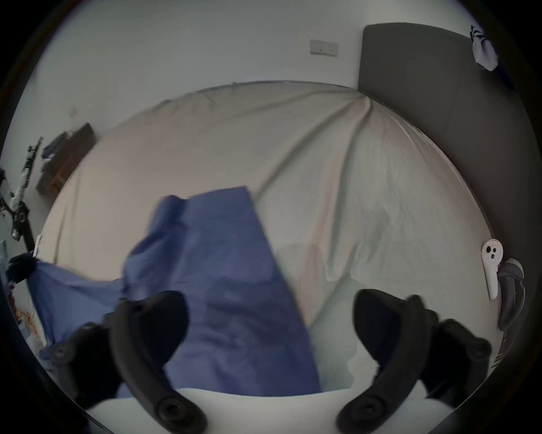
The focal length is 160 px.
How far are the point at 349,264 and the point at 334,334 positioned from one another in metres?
0.072

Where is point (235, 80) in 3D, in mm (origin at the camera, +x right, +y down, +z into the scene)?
(-205, -787, 689)

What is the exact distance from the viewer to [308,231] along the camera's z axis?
0.170 metres

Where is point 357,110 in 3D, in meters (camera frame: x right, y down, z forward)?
(0.278, -0.340, 0.390)

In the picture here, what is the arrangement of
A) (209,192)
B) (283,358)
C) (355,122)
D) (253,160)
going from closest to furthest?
(283,358), (209,192), (253,160), (355,122)

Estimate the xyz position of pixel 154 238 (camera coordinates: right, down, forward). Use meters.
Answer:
(-0.142, 0.026, 0.161)

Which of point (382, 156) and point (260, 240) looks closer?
point (260, 240)

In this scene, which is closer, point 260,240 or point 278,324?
point 278,324

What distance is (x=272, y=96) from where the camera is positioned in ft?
1.484

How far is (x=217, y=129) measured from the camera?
313 mm

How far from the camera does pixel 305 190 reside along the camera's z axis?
202 mm

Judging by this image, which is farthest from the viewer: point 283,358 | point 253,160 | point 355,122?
point 355,122

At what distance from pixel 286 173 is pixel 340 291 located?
165mm

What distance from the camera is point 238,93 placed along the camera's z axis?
0.495 metres

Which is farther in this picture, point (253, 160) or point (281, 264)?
point (253, 160)

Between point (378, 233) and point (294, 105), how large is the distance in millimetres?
415

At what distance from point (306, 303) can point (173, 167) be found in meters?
0.291

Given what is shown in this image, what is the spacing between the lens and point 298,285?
0.139m

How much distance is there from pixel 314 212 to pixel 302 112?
0.315m

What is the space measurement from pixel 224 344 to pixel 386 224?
22.4cm

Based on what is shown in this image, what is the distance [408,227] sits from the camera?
168 millimetres

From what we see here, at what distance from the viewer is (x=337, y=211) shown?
18.4 centimetres

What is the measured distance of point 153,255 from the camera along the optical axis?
153 mm
